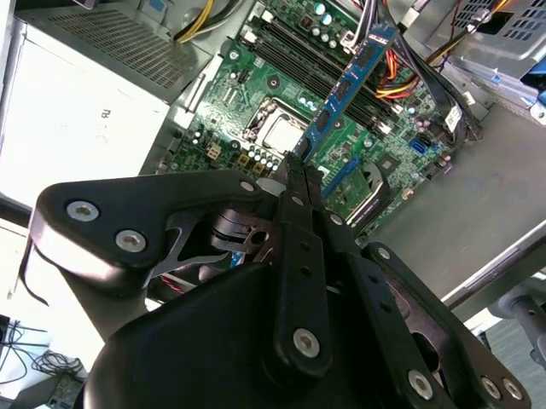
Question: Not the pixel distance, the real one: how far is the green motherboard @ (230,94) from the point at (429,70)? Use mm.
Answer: About 173 mm.

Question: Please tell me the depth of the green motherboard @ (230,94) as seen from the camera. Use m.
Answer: About 0.322 m.

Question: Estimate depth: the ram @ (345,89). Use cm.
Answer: About 16.6 cm.

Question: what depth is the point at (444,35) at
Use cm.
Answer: About 28.2 cm.

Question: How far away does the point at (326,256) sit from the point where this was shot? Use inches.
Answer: About 4.3 in.

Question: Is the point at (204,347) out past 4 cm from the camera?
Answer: Yep.

